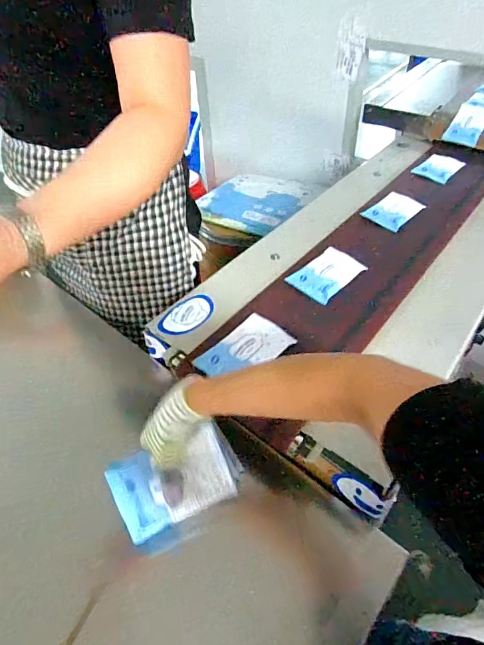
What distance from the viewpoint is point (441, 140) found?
1.353 meters

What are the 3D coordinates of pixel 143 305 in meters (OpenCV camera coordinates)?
(-0.191, -0.034, 0.821)

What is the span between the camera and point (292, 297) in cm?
74.8

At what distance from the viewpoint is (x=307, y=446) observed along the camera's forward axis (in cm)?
54.8

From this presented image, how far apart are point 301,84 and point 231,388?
1.529m

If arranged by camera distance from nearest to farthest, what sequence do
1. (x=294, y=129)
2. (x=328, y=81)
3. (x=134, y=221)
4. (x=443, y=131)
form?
(x=134, y=221) → (x=443, y=131) → (x=328, y=81) → (x=294, y=129)

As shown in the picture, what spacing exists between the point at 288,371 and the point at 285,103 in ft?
5.175

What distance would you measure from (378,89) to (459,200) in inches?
25.24

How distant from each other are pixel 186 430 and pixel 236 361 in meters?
0.148

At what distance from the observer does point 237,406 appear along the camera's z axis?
466mm

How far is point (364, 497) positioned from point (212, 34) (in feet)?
6.155

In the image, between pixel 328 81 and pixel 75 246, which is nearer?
pixel 75 246

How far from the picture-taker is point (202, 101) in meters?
1.924

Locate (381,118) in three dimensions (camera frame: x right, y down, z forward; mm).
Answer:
(505, -739, 1466)

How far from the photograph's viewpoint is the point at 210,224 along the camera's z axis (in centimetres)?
148.1

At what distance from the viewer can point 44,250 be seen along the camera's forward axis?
389 millimetres

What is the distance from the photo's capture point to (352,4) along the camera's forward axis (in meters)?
1.307

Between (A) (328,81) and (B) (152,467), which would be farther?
(A) (328,81)

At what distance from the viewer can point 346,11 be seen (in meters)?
1.330

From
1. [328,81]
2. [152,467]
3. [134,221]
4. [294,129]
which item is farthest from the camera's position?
[294,129]

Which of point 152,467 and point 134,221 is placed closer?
point 152,467

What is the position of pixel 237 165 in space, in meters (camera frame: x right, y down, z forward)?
(-0.024, -0.760, 1.983)

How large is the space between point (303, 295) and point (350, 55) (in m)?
1.102
